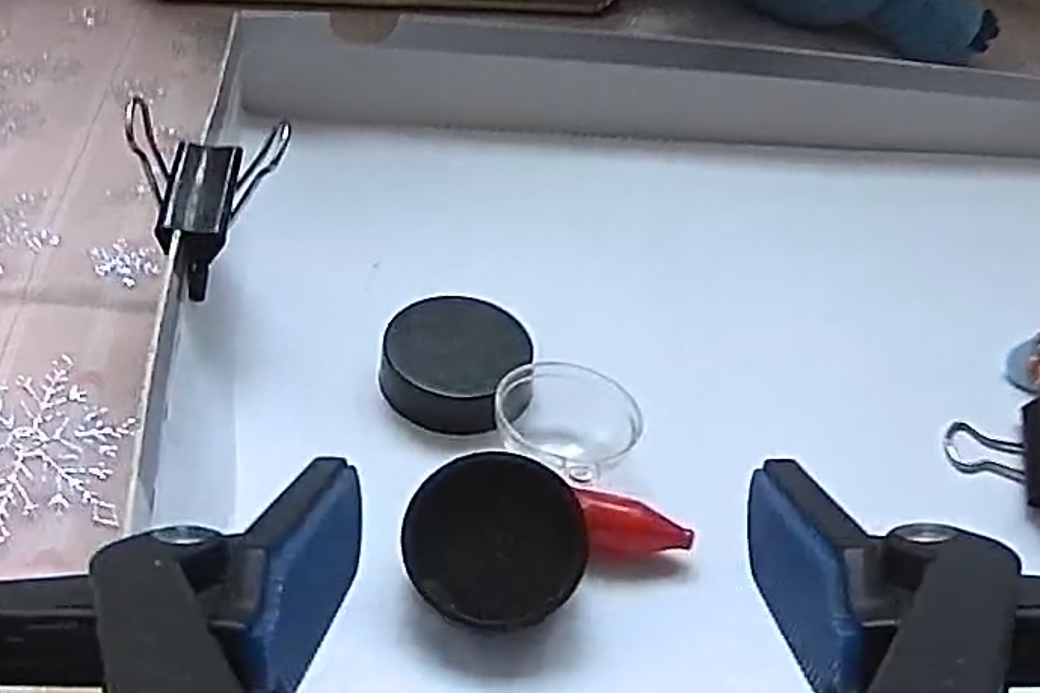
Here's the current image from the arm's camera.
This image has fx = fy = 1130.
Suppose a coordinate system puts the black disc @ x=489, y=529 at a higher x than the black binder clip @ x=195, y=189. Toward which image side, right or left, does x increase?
right
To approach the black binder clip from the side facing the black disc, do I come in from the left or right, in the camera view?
right
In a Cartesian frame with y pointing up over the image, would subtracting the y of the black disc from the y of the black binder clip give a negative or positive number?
positive
